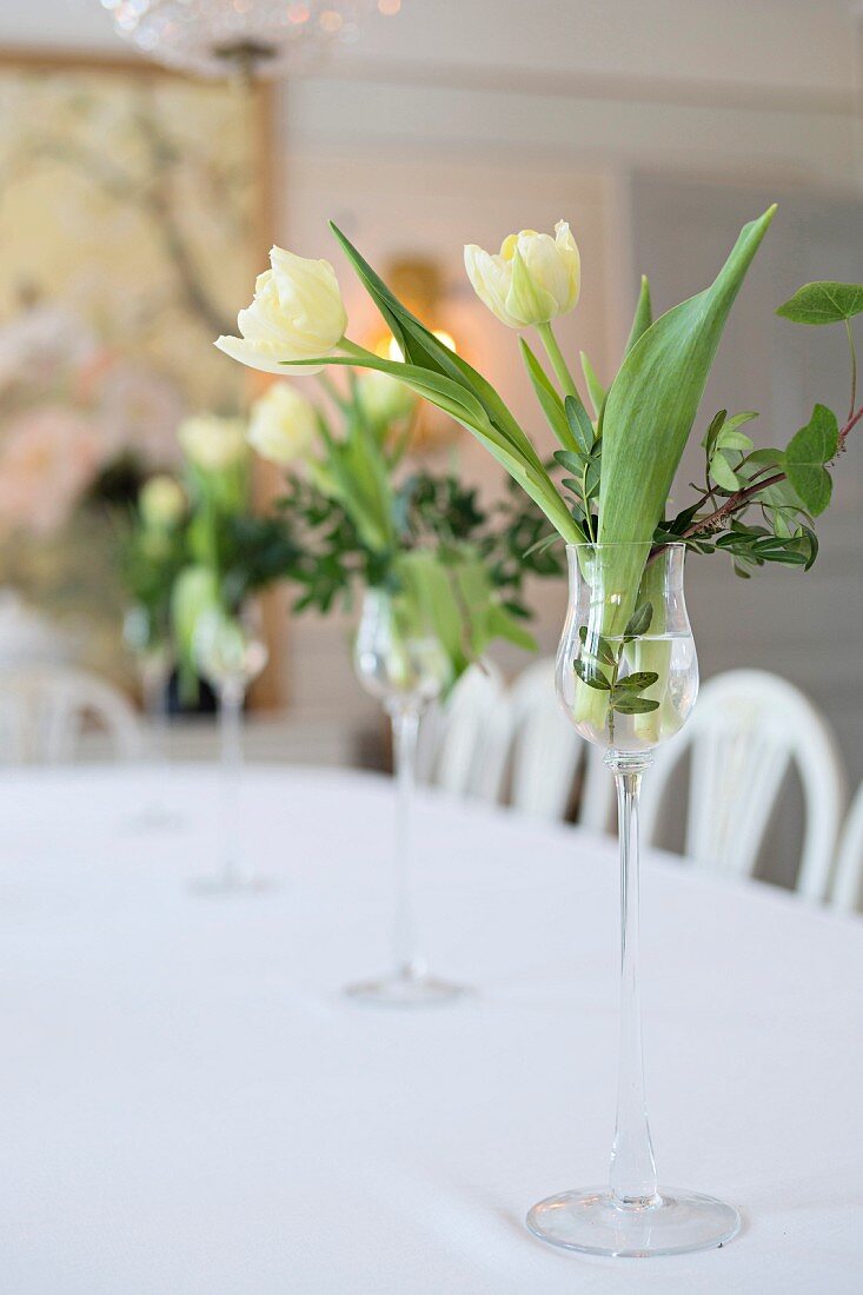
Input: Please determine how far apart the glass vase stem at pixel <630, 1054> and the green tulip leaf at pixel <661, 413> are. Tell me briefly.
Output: 11.3 inches
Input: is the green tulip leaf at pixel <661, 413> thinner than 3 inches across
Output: yes
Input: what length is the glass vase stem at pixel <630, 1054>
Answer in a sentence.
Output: I make the glass vase stem at pixel <630, 1054> about 8.1 inches.
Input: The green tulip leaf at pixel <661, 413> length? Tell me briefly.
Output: Looks like 7.9 inches.
